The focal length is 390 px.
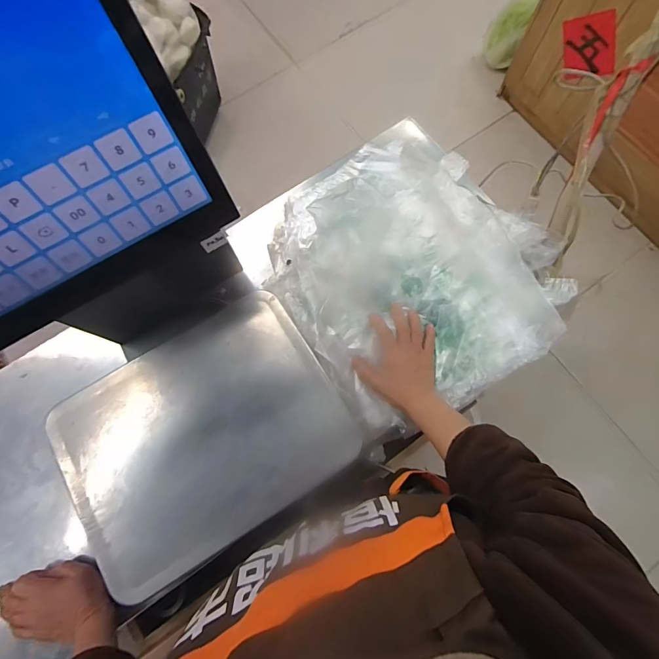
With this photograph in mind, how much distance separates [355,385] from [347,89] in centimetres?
201.3

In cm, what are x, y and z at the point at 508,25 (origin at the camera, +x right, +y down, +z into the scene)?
(78.8, -133.6, 169.7)

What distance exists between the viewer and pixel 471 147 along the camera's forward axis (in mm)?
1792

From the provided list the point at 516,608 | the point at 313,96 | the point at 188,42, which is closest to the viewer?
the point at 516,608

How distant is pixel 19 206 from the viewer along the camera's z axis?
25.6cm

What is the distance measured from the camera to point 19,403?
2.169 feet

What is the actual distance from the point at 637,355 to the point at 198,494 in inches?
72.51

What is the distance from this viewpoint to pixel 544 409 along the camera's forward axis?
5.526 ft

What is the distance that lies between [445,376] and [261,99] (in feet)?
6.905

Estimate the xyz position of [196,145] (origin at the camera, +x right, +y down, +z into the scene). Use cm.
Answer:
(-9.6, -13.3, 27.9)

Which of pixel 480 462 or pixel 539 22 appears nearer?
pixel 480 462

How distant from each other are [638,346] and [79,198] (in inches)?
78.98

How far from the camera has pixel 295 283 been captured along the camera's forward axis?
0.666 m

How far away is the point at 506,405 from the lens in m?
1.750

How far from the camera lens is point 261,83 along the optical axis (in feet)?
6.884

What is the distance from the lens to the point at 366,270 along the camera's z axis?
0.647 m

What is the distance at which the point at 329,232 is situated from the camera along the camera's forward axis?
2.082ft

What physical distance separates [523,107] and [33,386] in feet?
6.803

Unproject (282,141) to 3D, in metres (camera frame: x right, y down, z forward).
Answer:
(-0.275, -1.088, 2.237)

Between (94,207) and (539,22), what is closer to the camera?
(94,207)

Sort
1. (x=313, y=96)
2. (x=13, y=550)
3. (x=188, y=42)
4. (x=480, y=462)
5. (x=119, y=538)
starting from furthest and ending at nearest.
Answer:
1. (x=313, y=96)
2. (x=188, y=42)
3. (x=13, y=550)
4. (x=119, y=538)
5. (x=480, y=462)

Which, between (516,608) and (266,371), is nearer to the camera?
(516,608)

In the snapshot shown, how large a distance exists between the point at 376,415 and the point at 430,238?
31.6 centimetres
